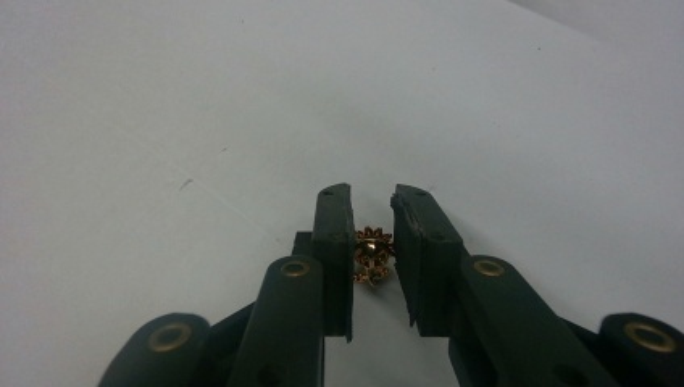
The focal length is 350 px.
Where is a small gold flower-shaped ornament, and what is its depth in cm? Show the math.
Location: (371, 252)
Edge pixels: (372, 286), (375, 228)
Span in pixels = sqrt((375 - 372)**2 + (286 - 228)**2) = 58 px
Physical span ~ 1.6 cm
Distance from the camera = focal length * physical span / span in pixels = 350 * 1.6 / 58 = 9.7 cm
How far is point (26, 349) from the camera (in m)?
0.11
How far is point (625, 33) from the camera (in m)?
0.15
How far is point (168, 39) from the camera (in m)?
0.16
